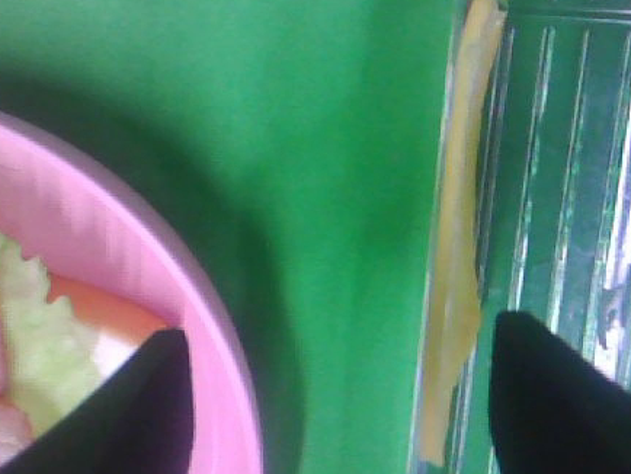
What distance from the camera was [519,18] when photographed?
0.192 meters

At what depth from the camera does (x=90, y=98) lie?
0.208m

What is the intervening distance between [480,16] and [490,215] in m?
0.055

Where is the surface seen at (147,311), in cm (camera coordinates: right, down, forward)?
(-4.9, 2.2, 21.6)

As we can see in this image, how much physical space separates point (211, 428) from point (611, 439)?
0.154 m

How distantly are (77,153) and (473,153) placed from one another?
10.6cm

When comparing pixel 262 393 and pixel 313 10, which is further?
pixel 262 393

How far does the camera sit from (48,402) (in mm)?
203

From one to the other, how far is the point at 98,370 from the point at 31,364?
17 millimetres

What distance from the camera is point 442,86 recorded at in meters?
0.198

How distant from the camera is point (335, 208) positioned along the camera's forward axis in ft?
0.687

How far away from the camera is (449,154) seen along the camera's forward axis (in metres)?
0.200

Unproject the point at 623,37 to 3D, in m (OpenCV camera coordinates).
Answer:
(0.082, -0.053, 0.191)

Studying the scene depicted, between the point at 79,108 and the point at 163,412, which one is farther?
the point at 79,108

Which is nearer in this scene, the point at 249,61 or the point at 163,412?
the point at 163,412

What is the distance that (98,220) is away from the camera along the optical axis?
207 millimetres

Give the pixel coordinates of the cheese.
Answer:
(460, 240)

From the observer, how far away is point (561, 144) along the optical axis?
0.199 m
